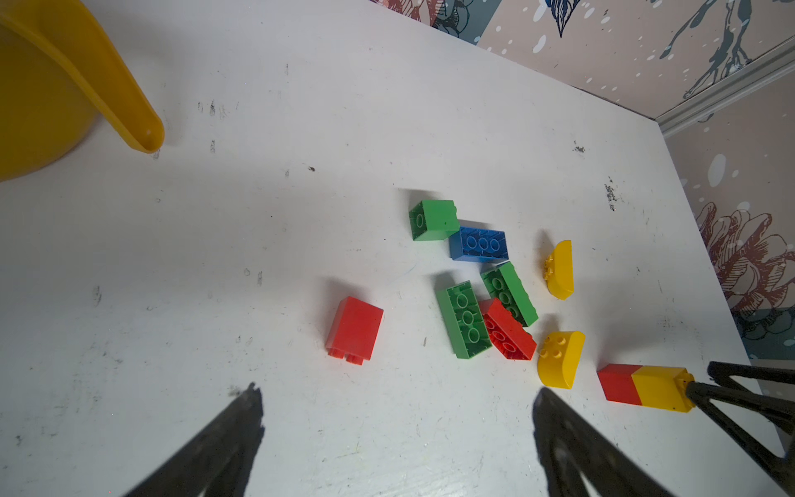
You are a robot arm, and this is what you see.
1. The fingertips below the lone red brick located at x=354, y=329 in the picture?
Yes
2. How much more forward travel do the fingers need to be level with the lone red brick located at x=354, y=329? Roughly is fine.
10 centimeters
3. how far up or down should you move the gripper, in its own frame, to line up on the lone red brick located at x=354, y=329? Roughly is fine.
Down: 6 centimeters
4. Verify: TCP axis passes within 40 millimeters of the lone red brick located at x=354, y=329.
No
